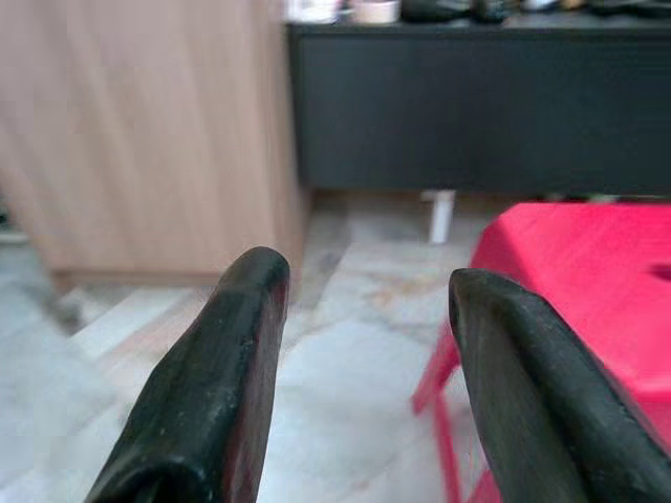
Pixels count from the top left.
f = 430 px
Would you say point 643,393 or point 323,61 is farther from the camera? point 323,61
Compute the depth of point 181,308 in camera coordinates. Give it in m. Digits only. 0.980
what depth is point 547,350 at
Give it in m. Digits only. 0.064
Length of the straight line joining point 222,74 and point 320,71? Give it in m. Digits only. 0.229
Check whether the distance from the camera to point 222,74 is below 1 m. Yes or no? yes
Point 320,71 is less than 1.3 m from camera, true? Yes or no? yes
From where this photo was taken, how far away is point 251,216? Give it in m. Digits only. 0.854
